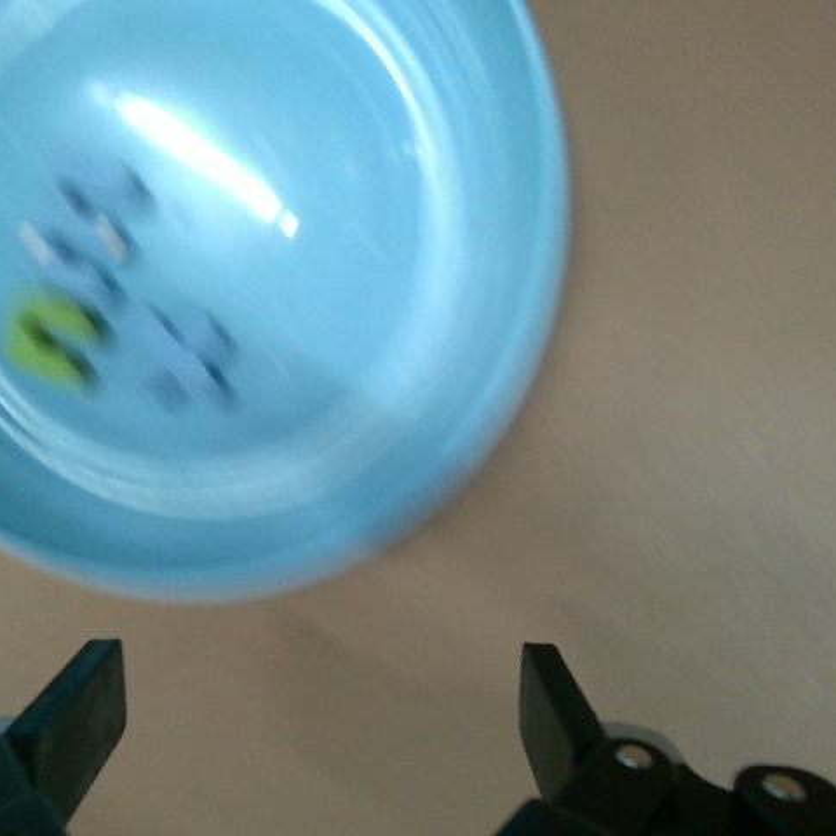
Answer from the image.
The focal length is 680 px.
(1) Say whether the arm needs to shift left or right to align with the blue plate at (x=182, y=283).
Solution: Left.
(2) What's the approach-axis offset to the blue plate from the fingertips? I need it in centimetres.
Solution: 3 centimeters.
(3) End effector frame, image vertical: up or down toward the blue plate?
Solution: Up.
